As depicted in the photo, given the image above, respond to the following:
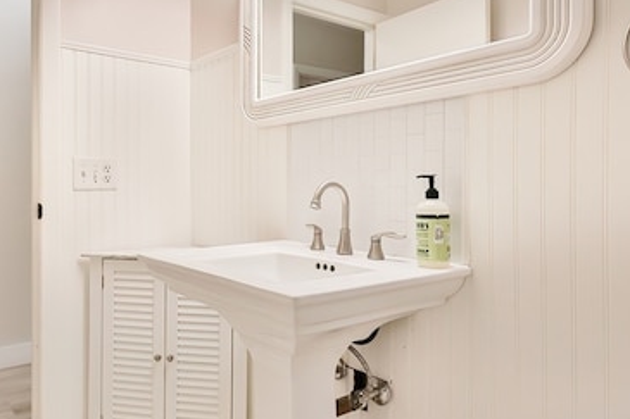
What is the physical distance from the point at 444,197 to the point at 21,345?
271 centimetres

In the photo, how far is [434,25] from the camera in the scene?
1227mm

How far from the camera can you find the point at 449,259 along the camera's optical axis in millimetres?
1211

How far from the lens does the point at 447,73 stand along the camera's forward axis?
1.18 meters

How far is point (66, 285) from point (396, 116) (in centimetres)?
139

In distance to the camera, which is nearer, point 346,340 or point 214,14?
point 346,340

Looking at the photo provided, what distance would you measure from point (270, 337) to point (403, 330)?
0.48 metres

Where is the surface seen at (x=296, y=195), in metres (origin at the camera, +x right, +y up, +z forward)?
(-0.08, 0.05, 1.62)

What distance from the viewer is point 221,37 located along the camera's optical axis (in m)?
1.91

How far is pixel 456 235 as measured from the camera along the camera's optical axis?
4.01ft

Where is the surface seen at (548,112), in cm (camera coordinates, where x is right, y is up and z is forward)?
(46, 20, 106)

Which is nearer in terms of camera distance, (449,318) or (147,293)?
(449,318)

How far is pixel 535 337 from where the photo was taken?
1.10m

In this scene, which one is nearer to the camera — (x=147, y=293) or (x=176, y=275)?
(x=176, y=275)

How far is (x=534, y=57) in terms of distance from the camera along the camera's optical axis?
1045mm

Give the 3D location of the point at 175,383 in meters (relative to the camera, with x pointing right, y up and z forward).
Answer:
(-0.55, -0.67, 1.76)

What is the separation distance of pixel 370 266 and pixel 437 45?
1.87 feet

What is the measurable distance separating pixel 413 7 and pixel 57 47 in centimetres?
133

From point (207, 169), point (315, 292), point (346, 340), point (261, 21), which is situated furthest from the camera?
point (207, 169)

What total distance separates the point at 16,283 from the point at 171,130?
1.57 meters

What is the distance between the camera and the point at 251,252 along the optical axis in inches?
56.4

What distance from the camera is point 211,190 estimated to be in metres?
2.00

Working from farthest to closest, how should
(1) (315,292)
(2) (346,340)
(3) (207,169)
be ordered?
(3) (207,169)
(2) (346,340)
(1) (315,292)
